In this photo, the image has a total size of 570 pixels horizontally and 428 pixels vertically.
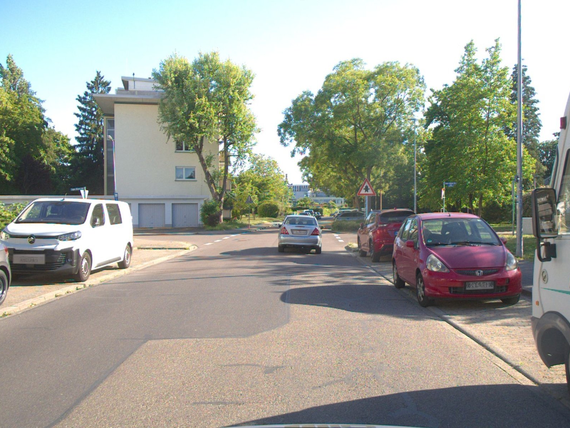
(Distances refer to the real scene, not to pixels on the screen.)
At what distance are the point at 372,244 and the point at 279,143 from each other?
106 feet

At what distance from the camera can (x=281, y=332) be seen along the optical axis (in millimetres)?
7516

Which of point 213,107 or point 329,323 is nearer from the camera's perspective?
point 329,323

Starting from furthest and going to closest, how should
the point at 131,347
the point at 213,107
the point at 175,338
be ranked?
1. the point at 213,107
2. the point at 175,338
3. the point at 131,347

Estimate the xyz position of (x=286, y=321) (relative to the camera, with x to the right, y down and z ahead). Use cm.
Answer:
(3, 146, 823)

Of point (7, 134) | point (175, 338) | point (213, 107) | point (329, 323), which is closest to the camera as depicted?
point (175, 338)

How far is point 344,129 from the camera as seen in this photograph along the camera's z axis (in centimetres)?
5464

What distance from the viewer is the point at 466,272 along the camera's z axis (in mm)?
9295

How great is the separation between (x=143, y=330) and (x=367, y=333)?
3.00m

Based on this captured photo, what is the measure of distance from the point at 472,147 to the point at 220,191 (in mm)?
24515

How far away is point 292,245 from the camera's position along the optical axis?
21252 millimetres

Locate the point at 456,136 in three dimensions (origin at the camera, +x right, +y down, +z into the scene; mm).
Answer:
(15527, -6672, 51783)

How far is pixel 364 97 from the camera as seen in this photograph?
46429mm

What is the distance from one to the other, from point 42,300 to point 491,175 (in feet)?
145

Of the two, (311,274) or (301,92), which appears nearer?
(311,274)

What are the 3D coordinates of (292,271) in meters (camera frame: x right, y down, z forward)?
(0.20, 1.46, 15.38)

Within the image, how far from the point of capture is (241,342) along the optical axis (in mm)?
6987

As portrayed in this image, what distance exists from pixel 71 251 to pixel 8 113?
51.4m

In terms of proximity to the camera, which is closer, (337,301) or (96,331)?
(96,331)

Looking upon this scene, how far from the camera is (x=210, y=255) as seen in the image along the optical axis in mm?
21735

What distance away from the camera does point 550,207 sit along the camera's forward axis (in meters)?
4.52

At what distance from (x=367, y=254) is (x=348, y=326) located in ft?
45.8

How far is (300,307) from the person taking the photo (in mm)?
9516
